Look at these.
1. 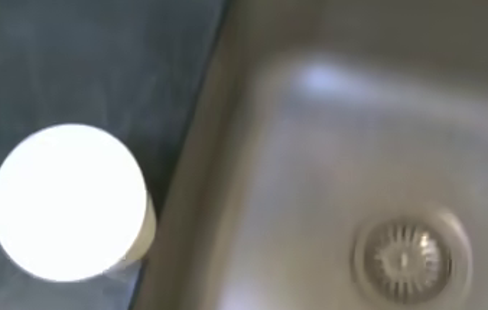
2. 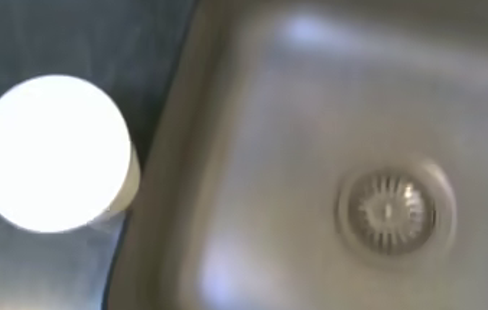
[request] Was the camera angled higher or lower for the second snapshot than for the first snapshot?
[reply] lower
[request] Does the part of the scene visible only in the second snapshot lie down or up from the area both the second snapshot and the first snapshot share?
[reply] down
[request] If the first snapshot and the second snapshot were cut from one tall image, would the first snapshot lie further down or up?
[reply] up
